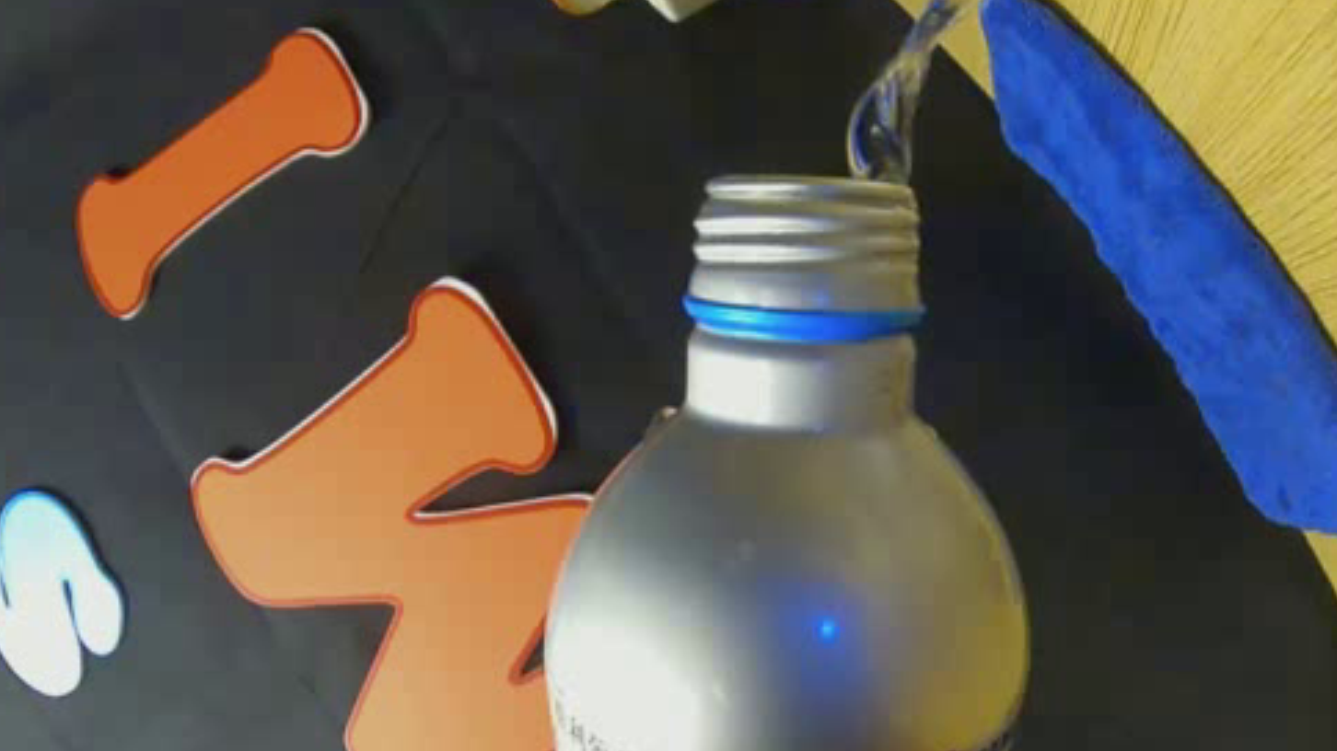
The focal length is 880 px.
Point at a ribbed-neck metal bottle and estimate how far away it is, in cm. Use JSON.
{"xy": [788, 614], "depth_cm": 8.3}
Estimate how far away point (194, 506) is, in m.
0.55
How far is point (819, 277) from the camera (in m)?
0.08
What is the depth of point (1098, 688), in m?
0.48
